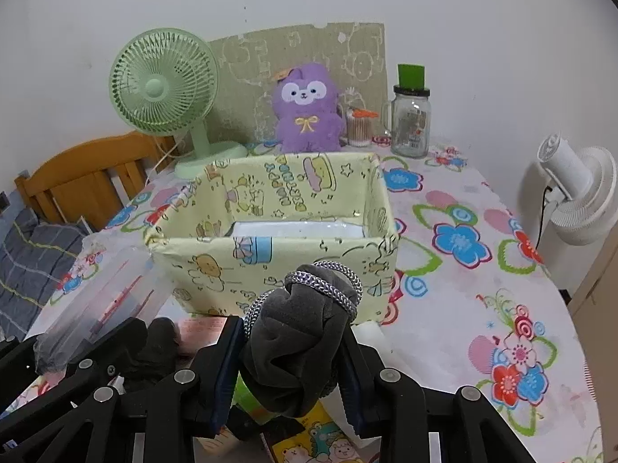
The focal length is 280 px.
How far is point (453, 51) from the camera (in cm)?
40.7
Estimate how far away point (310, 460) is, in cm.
13.5
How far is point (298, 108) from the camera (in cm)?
48.0
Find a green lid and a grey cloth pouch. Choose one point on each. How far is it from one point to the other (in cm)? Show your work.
Green lid: pixel (411, 76), depth ~ 38.1 cm
Grey cloth pouch: pixel (289, 352), depth ~ 8.6 cm
Gap in the image plane ~ 41.7 cm
Depth gap = 38.1 - 8.6 = 29.5 cm
Total distance = sqrt(gap in the image plane**2 + depth gap**2) = sqrt(41.7**2 + 29.5**2) = 51.1 cm
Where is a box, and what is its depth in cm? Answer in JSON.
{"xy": [220, 273], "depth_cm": 20.4}
